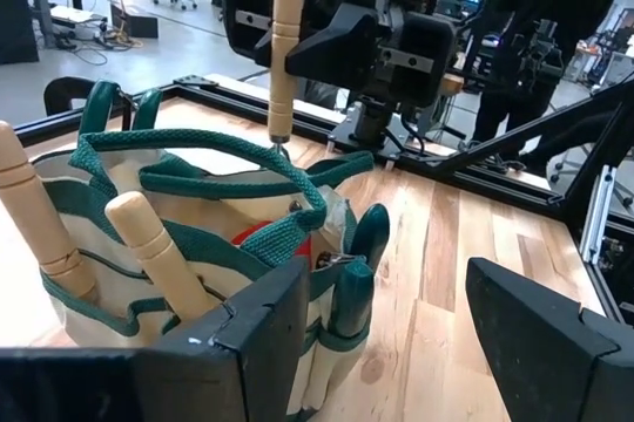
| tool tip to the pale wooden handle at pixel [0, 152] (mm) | 140 |
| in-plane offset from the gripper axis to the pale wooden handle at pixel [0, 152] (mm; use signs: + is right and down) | -132, -31 |
